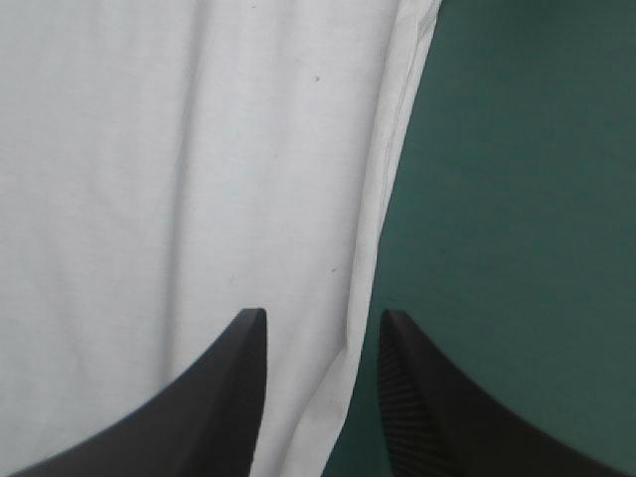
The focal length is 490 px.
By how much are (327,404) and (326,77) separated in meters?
0.180

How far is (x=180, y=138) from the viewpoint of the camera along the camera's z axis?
0.925ft

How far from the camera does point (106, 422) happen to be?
0.799 feet

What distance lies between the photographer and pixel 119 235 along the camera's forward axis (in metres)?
0.269

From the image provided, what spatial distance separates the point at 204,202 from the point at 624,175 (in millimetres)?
224

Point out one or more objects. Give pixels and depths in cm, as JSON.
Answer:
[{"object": "T-shirt", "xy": [179, 179], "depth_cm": 27.5}]

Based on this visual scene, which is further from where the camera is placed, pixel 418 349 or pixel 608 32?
pixel 608 32

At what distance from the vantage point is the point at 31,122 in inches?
11.40

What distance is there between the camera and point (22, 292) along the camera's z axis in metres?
0.263

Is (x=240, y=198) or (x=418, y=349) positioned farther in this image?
(x=240, y=198)

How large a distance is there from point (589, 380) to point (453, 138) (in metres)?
0.137

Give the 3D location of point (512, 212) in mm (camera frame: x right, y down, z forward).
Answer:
(102, -2, 259)

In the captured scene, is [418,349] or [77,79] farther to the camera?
[77,79]

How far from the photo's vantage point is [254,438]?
0.357ft

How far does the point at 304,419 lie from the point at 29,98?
0.241 meters

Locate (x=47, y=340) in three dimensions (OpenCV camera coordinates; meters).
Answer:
(-0.139, 0.064, 0.256)

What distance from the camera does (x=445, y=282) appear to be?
252mm

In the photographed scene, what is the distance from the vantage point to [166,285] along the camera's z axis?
259 millimetres
